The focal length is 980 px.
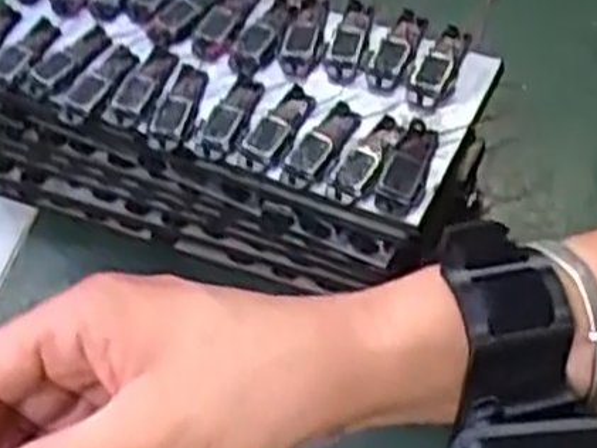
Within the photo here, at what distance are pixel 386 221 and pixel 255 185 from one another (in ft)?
0.165

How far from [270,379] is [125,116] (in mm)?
130

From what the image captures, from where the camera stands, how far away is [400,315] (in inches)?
11.29

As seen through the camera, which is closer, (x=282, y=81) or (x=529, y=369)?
(x=529, y=369)

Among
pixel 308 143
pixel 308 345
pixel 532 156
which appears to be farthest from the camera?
pixel 532 156

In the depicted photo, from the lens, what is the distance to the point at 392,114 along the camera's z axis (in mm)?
349

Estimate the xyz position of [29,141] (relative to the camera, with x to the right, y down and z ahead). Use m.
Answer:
(-0.111, -0.034, 0.408)

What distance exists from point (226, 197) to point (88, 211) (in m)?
0.085

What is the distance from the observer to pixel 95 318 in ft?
0.941

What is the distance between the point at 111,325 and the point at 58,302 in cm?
1.7

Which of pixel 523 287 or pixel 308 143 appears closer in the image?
pixel 523 287

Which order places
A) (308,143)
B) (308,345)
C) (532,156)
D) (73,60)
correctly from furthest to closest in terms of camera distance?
(532,156), (73,60), (308,143), (308,345)

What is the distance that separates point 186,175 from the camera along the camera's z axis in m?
0.368

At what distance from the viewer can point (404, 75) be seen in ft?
1.170

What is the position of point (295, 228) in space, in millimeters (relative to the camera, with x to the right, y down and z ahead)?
(-1, 2, 356)

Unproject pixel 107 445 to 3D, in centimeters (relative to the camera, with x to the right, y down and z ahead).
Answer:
(-5.4, 6.2, 27.9)

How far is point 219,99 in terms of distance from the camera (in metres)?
0.360

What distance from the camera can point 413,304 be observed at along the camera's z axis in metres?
0.289

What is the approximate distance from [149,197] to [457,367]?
16.5 cm

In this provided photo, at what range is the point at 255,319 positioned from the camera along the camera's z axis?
0.283m

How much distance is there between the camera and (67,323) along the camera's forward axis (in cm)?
28.6

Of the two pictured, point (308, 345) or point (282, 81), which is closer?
point (308, 345)
